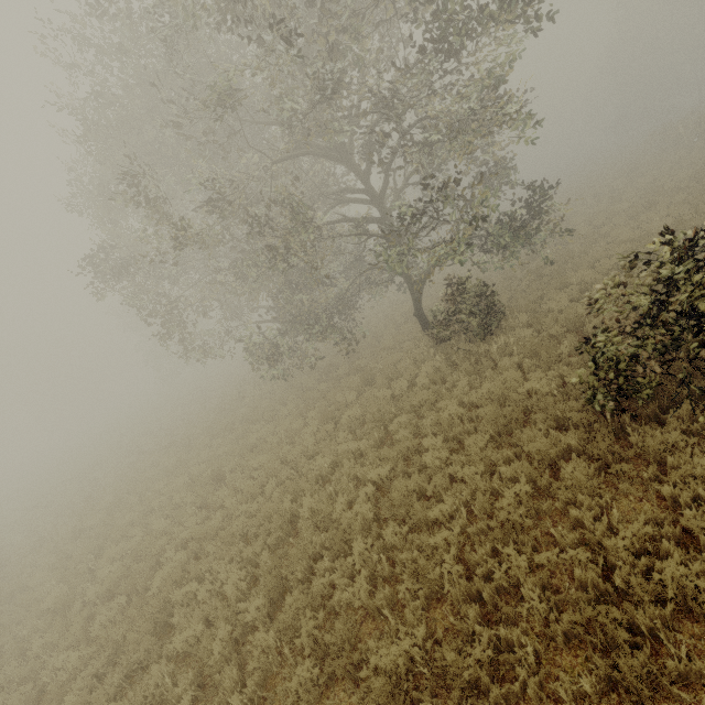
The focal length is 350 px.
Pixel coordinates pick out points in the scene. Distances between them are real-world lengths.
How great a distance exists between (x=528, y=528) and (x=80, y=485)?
1038 inches

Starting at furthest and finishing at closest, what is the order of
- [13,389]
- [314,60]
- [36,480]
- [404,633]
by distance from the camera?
[13,389] → [36,480] → [314,60] → [404,633]

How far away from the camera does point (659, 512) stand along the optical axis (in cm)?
469

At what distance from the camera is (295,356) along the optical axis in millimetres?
15984

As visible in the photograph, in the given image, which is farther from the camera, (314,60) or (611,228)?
(611,228)

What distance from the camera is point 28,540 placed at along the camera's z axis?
16172 mm

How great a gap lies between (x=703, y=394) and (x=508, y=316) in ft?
23.8

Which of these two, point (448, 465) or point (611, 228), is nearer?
point (448, 465)

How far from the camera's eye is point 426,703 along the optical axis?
4.09 m

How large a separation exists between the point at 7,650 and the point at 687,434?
1545 centimetres

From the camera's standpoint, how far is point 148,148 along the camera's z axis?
1488 centimetres

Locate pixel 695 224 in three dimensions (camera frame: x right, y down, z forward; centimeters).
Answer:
(1133, -424, 1164)

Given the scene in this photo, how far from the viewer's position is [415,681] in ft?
14.8

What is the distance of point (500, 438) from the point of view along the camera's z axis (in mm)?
7641

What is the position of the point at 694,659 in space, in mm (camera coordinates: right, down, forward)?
(3345, 3000, 3447)

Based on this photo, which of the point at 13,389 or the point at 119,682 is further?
the point at 13,389

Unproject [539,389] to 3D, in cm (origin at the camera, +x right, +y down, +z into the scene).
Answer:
(437, 86, 826)

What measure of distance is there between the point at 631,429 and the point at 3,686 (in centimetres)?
1430

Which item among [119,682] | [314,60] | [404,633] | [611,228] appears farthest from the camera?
[611,228]

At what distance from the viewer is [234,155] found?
14695 millimetres
